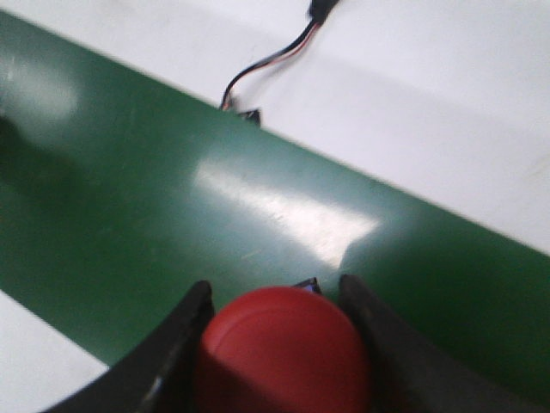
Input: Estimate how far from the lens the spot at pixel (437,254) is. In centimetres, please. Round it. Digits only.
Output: 20
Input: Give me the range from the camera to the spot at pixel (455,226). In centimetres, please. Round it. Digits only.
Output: 20
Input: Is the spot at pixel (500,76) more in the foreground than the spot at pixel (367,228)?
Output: no
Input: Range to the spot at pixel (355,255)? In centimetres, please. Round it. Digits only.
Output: 21
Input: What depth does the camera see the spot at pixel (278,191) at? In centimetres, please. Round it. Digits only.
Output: 22
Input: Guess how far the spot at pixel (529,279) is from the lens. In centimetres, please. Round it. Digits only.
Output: 19
